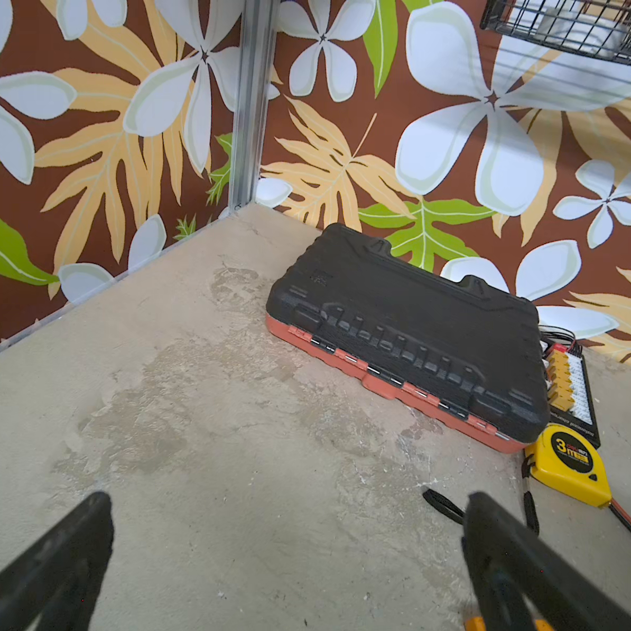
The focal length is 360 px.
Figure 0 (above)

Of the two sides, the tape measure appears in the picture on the right.
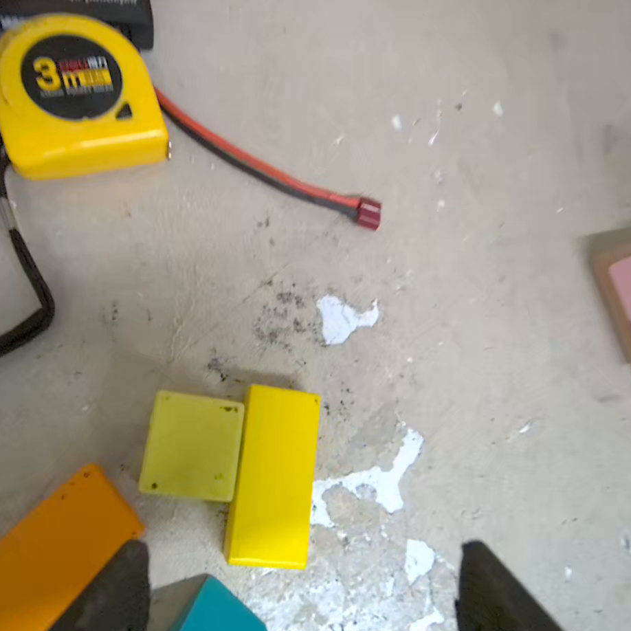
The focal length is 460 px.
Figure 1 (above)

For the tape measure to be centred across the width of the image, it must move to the right.
